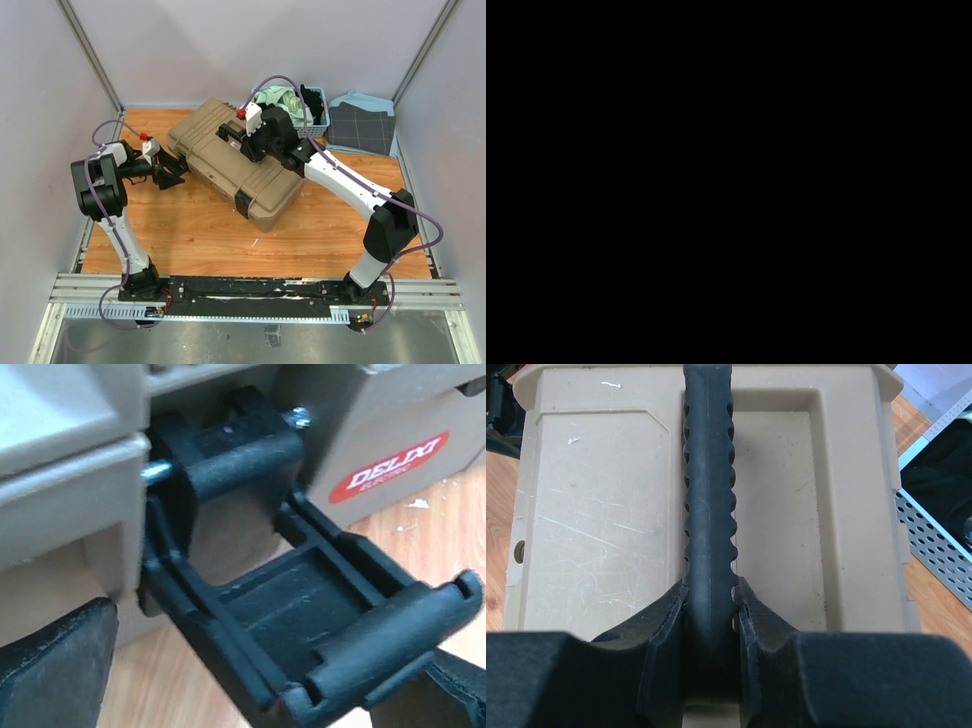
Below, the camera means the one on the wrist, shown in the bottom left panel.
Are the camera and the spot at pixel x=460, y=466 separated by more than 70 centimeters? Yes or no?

No.

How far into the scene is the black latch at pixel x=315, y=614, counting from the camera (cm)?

10.6 centimeters.

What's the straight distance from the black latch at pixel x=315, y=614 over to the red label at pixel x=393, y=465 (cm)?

15.0 centimeters.

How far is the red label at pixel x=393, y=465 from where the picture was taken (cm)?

23.4 centimeters.

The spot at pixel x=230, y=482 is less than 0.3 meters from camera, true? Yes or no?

Yes.

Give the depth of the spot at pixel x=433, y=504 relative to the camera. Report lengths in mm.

319 millimeters.

